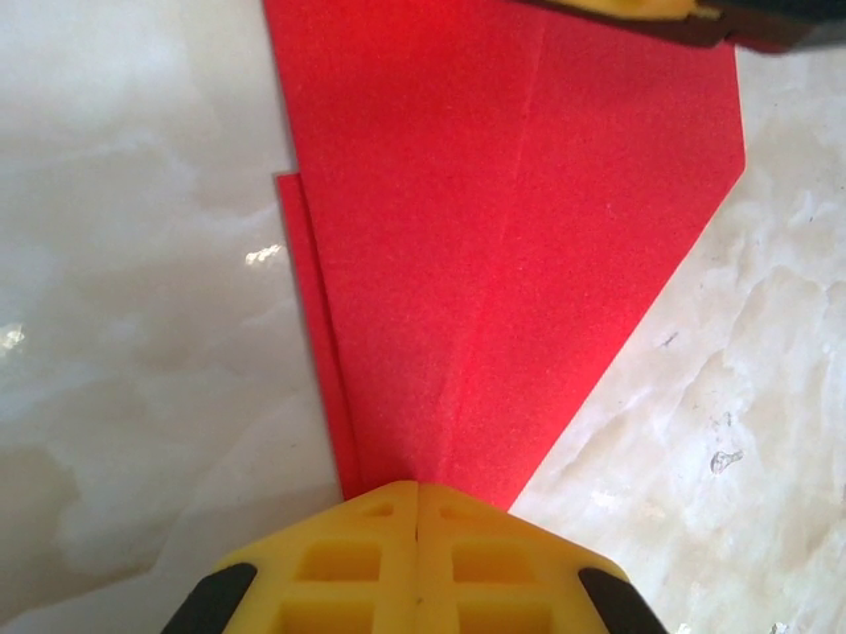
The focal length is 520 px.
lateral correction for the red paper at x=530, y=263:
right
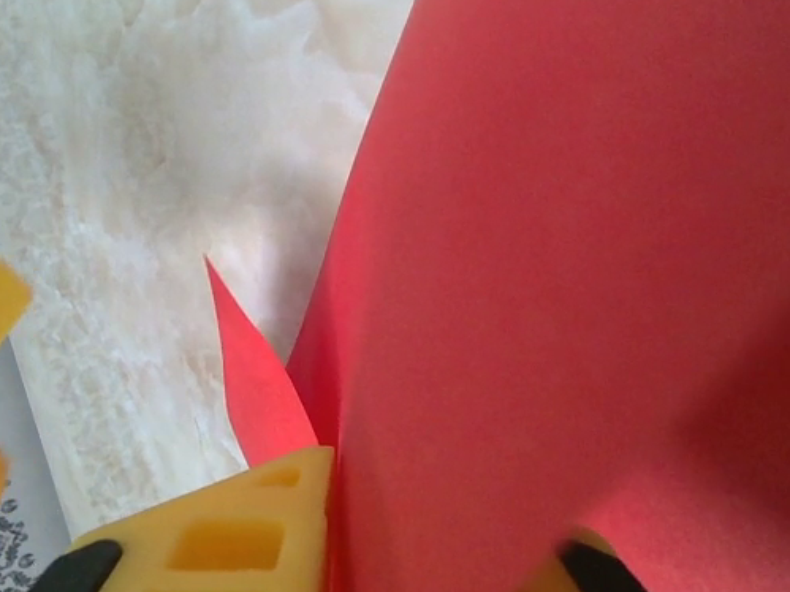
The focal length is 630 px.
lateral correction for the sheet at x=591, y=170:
right
